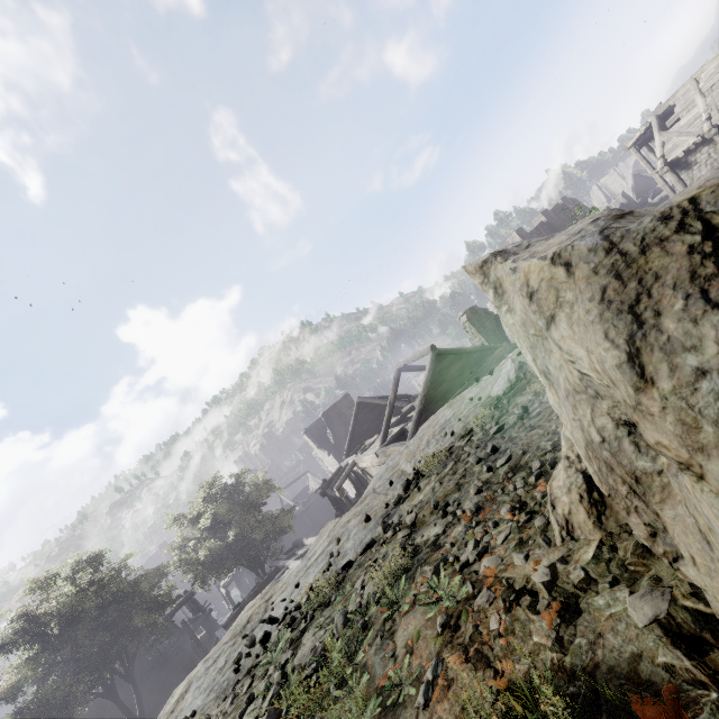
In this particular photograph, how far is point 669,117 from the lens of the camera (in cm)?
2611

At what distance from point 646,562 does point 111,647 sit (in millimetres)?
30948

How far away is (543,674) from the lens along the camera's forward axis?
1272 millimetres

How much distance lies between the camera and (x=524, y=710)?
118cm

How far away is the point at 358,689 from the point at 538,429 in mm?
2314

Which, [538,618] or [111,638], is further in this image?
[111,638]

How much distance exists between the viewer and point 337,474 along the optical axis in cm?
2922

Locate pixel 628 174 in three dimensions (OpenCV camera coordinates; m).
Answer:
(50.19, -34.47, 67.06)

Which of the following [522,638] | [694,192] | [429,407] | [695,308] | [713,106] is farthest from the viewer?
[713,106]

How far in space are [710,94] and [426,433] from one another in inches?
1188

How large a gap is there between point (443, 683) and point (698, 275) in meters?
1.87

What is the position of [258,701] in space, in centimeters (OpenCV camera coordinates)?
(-73, 248, 261)

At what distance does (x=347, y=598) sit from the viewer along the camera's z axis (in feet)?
10.3

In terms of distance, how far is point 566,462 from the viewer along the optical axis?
6.33ft

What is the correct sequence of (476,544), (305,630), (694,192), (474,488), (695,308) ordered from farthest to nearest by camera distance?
(305,630) → (474,488) → (476,544) → (694,192) → (695,308)

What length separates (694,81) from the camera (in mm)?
22984

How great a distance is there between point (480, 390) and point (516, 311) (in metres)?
4.72

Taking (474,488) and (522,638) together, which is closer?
(522,638)

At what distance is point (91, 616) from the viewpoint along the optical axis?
20562mm

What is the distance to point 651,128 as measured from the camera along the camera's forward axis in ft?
95.8

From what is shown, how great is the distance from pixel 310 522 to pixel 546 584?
47794mm

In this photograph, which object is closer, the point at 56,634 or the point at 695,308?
the point at 695,308

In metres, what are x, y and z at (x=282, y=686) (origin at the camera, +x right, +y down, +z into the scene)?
(-0.55, 2.33, 2.56)
